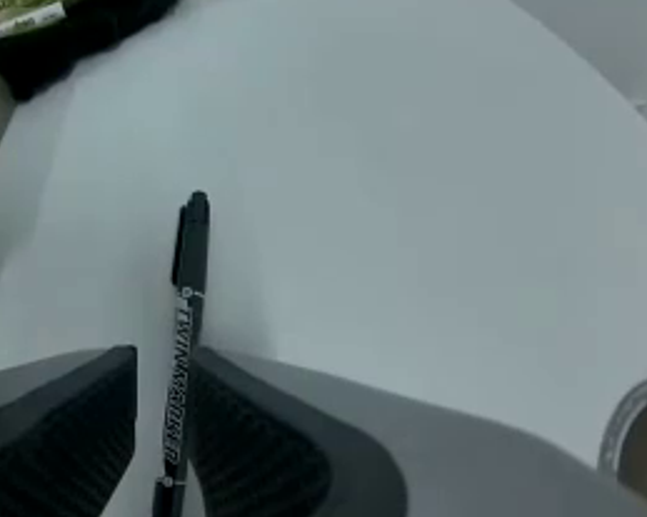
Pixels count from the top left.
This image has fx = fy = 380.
- Checking: how far is the surface at (x=273, y=278) from my camera right now?
- roughly 16.5 cm
- How far from the camera would you say the white desk at pixel (x=433, y=181) is?
- roughly 19.3 cm
- Is the separation between the surface at (x=138, y=268) and the camera under 36 cm?
- yes
